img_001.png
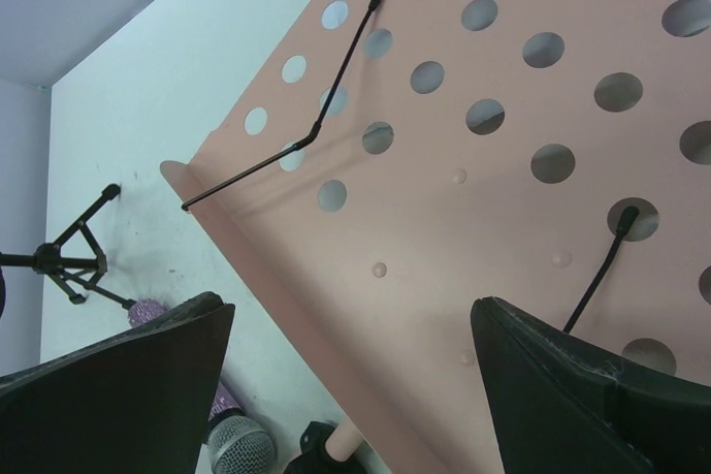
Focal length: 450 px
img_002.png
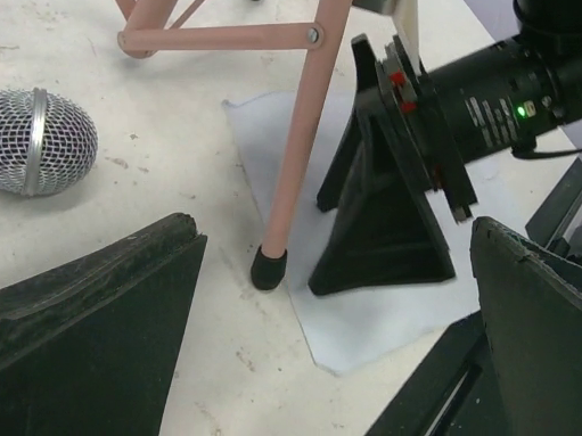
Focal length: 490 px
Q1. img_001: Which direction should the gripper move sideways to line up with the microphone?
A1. Left.

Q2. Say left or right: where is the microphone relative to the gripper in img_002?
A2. Left.

